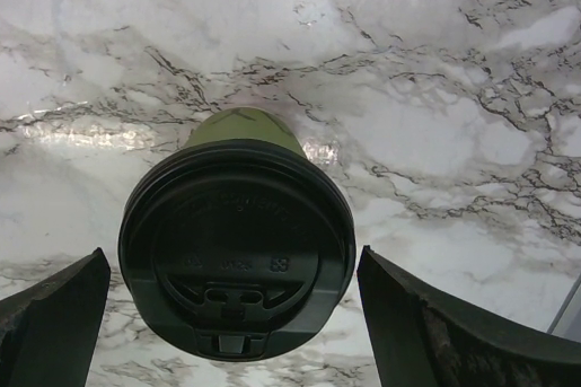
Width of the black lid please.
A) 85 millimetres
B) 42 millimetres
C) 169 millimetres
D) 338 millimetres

A

